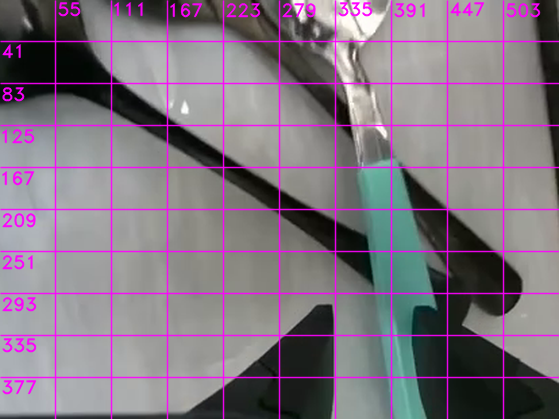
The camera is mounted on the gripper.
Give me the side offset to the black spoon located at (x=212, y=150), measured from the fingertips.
4 cm to the left
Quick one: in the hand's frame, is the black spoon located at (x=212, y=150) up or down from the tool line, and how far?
4 cm up
